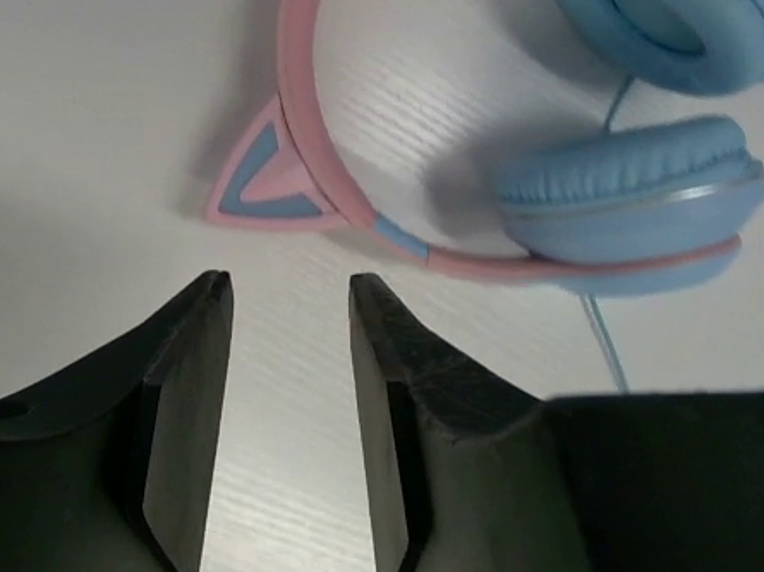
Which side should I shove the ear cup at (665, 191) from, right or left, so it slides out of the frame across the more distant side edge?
Right.
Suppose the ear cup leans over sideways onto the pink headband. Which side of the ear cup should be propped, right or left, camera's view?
Left.
